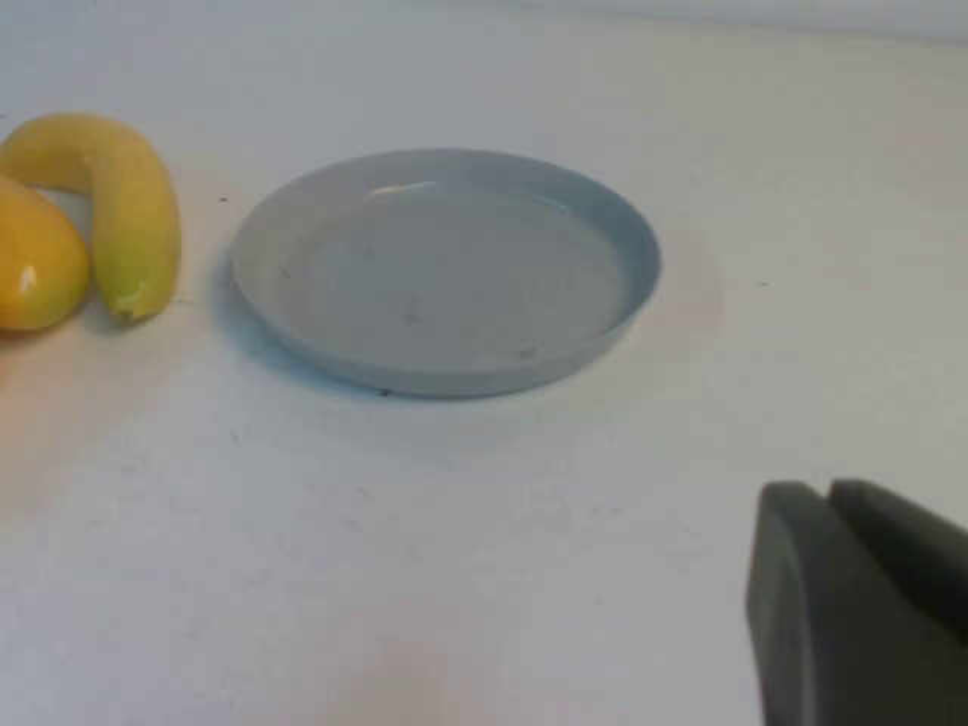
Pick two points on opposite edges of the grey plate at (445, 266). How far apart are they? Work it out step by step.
Physical span ≈ 18.8 cm
Edges: (232, 273), (658, 273)
Span in the image = 658 − 232 = 426 px
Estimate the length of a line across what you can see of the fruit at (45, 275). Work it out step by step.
Physical span ≈ 5.6 cm
Edges: (45, 198), (45, 328)
Span in the image = 328 − 198 = 130 px
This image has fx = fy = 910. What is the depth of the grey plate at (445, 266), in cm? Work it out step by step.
Distance from the camera = focal length × physical span ÷ span in the image = 910 × 18.8 ÷ 426 = 40.2 cm
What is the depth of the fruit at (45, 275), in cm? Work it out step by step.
Distance from the camera = focal length × physical span ÷ span in the image = 910 × 5.6 ÷ 130 = 39.2 cm
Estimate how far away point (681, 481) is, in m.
0.332
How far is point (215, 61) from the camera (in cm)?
63.5
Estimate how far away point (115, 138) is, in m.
0.439
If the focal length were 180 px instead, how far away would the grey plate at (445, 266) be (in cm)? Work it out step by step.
Distance from the camera = focal length × physical span ÷ span in the image = 180 × 18.8 ÷ 426 = 7.9 cm
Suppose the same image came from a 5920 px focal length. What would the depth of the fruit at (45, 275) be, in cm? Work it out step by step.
Distance from the camera = focal length × physical span ÷ span in the image = 5920 × 5.6 ÷ 130 = 255.0 cm
